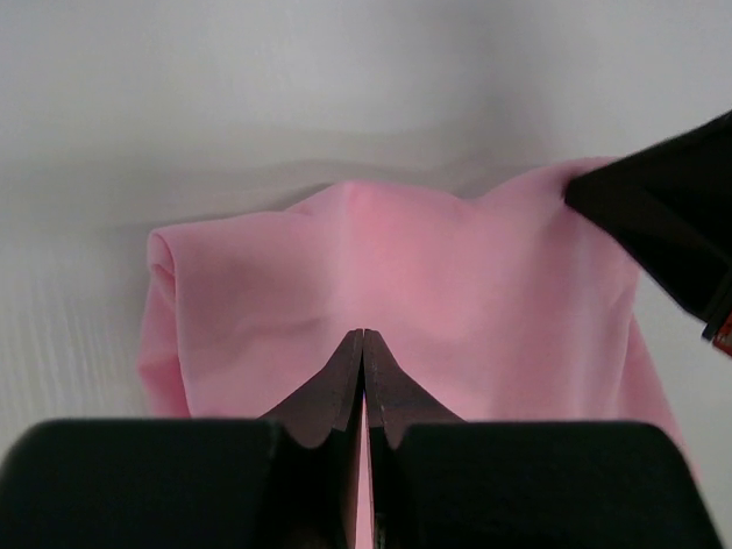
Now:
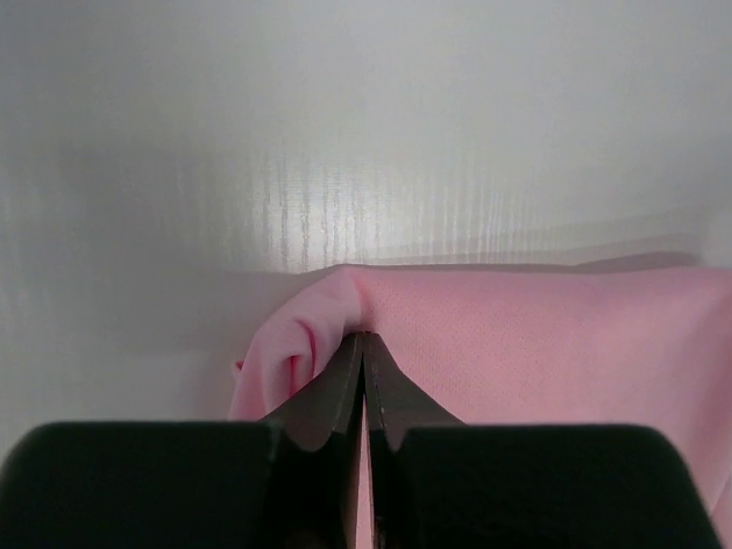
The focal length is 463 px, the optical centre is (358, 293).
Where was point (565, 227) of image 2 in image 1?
[412, 131]
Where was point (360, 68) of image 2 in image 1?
[213, 26]
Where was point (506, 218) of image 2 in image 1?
[356, 125]
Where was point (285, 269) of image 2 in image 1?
[175, 168]
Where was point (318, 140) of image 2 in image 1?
[189, 76]
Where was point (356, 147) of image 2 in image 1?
[219, 79]
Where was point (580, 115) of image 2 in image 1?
[402, 47]
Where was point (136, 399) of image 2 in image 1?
[69, 270]
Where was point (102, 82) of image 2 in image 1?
[34, 46]
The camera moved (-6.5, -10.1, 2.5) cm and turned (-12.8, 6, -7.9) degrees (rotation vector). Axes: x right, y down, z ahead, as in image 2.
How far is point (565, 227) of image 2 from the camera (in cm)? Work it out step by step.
Match in image 1: (412, 131)
Lens distortion: small
Without the rotation = (412, 131) rotated by (12.8, -6, 7.9) degrees = (398, 12)
Disparity in y = 12 - 227 = -215 px
Pixels from centre = 12 - 293 = -281 px
Depth = (focal length × move down - pixels from centre × move ahead) / disparity = (463 × (-10.1) - (-281) × 2.5) / (-215) = (-4676.3 - (-702.5)) / (-215) = -3973.8 / (-215) = 18.5 cm
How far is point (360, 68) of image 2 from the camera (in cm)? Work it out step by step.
Match in image 1: (213, 26)
Lens distortion: small
Without the rotation = (213, 26) rotated by (12.8, -6, 7.9) degrees = (180, -178)
Disparity in y = -178 - 68 = -246 px
Pixels from centre = -178 - 293 = -471 px
Depth = (focal length × move down - pixels from centre × move ahead) / disparity = (463 × (-10.1) - (-471) × 2.5) / (-246) = (-4676.3 - (-1177.5)) / (-246) = -3498.8 / (-246) = 14.2 cm
